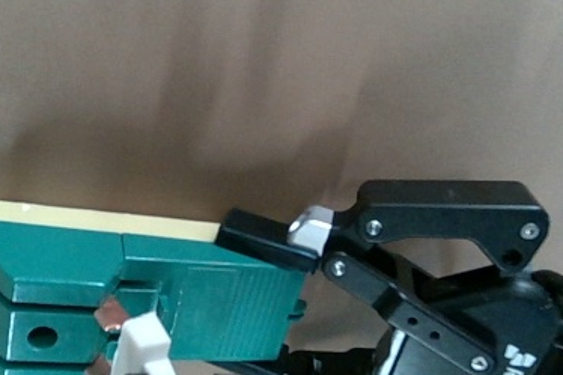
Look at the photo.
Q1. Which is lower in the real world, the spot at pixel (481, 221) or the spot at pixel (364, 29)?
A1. the spot at pixel (364, 29)

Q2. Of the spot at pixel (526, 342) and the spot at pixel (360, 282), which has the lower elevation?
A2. the spot at pixel (360, 282)

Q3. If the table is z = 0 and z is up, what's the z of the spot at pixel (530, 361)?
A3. 0.068 meters

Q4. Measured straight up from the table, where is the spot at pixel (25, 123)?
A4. 0.000 meters

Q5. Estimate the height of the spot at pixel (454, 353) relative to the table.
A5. 0.060 meters

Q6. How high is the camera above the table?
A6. 0.192 meters

